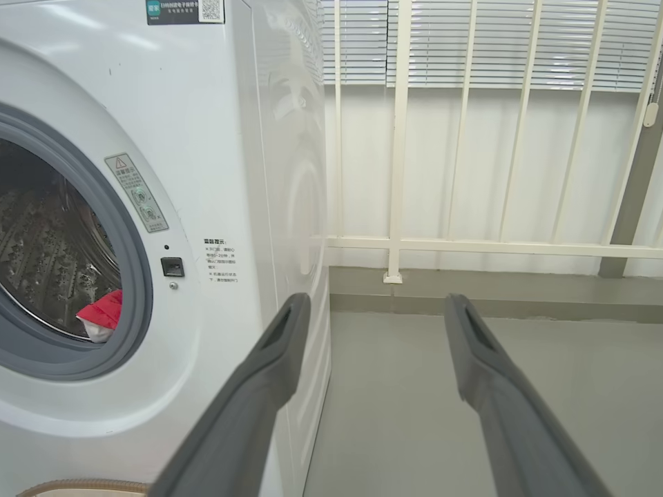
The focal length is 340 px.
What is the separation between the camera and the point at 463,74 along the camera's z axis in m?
1.038

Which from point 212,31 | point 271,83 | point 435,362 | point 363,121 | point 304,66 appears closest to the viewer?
point 212,31

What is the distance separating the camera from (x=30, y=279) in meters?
0.577

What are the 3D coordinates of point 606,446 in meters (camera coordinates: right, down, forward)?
(0.540, 0.393, 0.599)

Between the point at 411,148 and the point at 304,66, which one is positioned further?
the point at 411,148

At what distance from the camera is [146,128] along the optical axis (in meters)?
0.311

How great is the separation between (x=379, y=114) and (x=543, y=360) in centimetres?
88.9

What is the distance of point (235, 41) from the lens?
0.279 metres

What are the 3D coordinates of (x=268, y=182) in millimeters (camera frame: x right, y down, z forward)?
(-65, -69, 360)

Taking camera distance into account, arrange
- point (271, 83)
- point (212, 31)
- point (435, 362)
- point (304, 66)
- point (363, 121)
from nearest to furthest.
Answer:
1. point (212, 31)
2. point (271, 83)
3. point (304, 66)
4. point (435, 362)
5. point (363, 121)

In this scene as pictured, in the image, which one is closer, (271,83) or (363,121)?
(271,83)

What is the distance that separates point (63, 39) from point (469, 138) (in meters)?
1.082

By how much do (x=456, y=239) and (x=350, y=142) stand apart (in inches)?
19.97

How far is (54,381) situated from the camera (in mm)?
455

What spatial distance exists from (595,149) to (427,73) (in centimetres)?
64.1

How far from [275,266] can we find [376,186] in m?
0.839

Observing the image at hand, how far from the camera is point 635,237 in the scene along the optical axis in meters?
1.115

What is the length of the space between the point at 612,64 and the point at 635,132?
0.234 m

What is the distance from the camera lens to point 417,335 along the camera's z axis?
3.258ft

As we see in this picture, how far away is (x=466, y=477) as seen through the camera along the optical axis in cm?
57.1

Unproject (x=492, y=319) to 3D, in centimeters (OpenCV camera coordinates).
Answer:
(53.5, 23.7, 108.2)

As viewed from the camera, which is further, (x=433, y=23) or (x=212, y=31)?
(x=433, y=23)

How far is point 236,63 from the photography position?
28.6 centimetres
